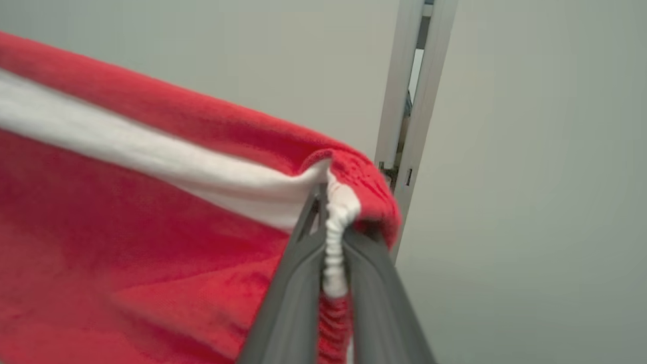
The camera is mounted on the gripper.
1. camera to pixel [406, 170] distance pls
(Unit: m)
Around 0.581 m.
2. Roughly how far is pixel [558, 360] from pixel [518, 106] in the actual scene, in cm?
roughly 48.6 cm
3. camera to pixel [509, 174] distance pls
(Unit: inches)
That's 20.9 in.
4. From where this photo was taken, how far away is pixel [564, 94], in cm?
47.0 cm, roughly.
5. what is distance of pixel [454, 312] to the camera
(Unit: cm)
It's 64.8 cm away.
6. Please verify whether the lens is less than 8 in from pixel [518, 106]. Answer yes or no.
no
